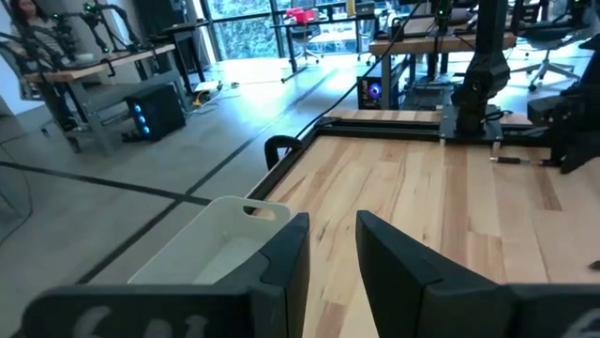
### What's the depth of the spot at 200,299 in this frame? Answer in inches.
1.4 inches

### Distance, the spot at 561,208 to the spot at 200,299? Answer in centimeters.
60.1 centimeters

